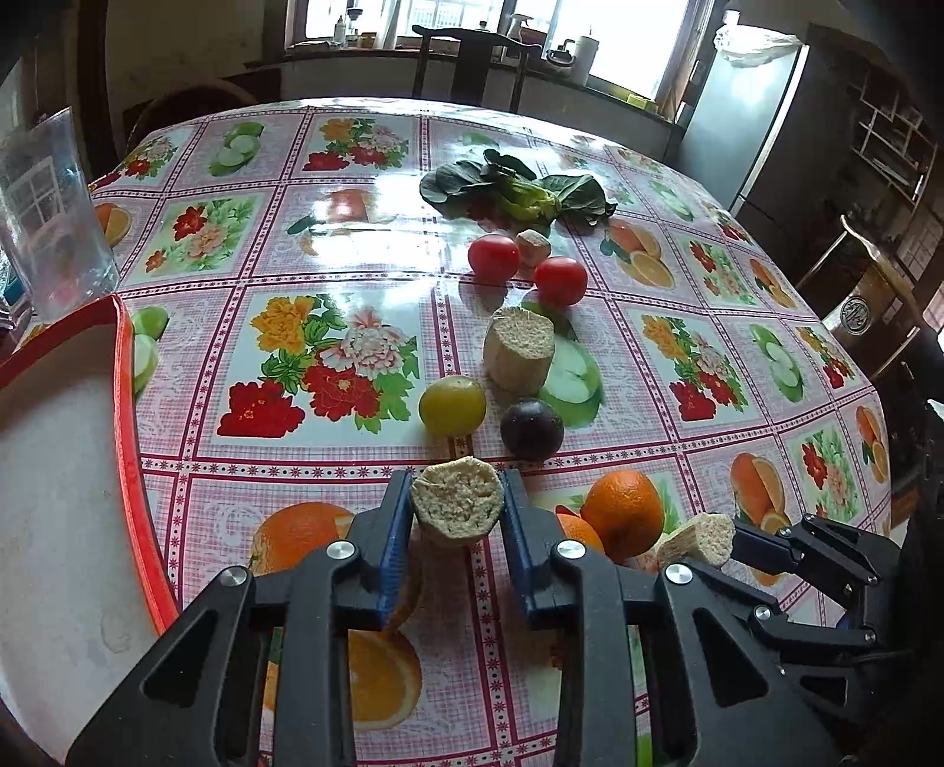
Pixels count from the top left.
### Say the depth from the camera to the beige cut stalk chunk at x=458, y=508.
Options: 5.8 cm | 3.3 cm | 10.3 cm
10.3 cm

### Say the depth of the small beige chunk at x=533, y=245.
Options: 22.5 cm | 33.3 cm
22.5 cm

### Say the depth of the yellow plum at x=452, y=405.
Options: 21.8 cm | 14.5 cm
14.5 cm

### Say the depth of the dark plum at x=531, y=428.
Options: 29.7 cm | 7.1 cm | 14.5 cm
14.5 cm

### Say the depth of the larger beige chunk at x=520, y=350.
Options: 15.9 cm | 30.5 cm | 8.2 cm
15.9 cm

